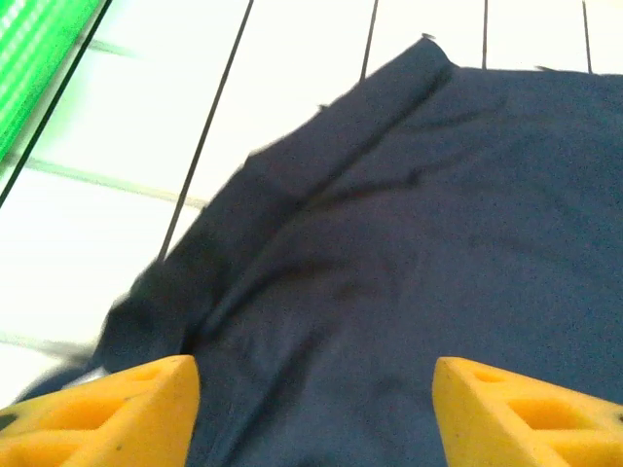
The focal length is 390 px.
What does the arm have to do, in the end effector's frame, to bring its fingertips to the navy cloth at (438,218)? Right: 3.4 in; down: 1.4 in; forward: 6.8 in
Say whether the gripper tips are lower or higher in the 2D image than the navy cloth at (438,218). Lower
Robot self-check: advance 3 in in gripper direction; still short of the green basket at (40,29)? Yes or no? yes
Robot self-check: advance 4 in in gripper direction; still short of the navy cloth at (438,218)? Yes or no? yes
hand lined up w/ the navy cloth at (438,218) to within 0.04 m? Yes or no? no
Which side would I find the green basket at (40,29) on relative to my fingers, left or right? Left!
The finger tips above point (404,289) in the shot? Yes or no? No
